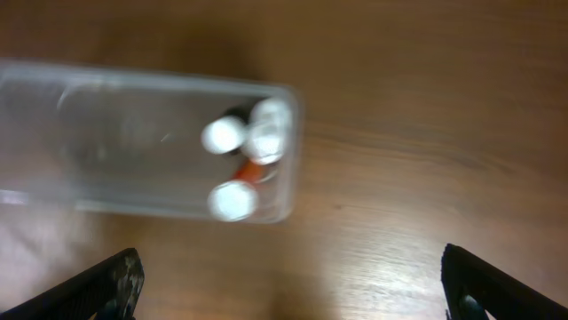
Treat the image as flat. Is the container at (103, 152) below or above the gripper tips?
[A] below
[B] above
[B]
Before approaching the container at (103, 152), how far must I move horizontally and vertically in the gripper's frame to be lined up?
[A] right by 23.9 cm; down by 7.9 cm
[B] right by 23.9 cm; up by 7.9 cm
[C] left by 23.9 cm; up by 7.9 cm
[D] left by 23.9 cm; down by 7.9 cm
[D]
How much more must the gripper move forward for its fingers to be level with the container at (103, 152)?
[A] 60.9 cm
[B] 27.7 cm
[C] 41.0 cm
[B]
